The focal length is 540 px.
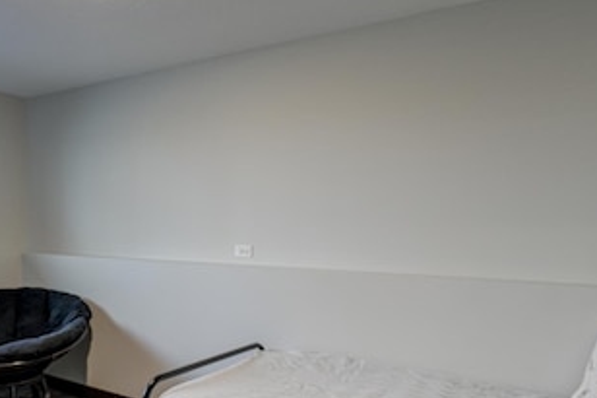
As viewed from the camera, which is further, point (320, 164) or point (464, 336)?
point (320, 164)

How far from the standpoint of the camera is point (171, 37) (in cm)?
329

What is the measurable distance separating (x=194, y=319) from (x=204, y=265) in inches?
14.9

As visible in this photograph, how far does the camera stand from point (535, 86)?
293 centimetres

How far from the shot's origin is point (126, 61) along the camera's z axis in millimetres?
3704

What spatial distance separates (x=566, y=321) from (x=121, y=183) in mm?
3023

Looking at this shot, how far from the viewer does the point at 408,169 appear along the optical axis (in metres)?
3.17

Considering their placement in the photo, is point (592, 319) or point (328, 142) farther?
point (328, 142)

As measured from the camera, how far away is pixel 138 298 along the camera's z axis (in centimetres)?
377

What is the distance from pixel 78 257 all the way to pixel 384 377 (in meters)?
2.60

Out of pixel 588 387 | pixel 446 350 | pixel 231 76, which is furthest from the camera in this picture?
pixel 231 76

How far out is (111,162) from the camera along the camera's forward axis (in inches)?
164

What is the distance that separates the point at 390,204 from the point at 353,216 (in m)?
0.22

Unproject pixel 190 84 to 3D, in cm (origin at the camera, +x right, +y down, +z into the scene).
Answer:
(-79, -81, 384)

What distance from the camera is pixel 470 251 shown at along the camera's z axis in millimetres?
3002

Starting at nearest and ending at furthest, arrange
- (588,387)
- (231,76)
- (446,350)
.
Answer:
(588,387) < (446,350) < (231,76)

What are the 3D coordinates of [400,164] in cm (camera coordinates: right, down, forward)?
(53, -18, 319)

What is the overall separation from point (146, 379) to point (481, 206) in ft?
8.13

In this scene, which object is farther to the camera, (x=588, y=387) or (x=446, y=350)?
(x=446, y=350)

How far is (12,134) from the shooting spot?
4.48 meters

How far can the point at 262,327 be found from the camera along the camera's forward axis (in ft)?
11.0

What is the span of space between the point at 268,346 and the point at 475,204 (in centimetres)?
142

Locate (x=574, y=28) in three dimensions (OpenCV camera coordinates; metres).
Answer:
(1.23, -0.78, 2.88)
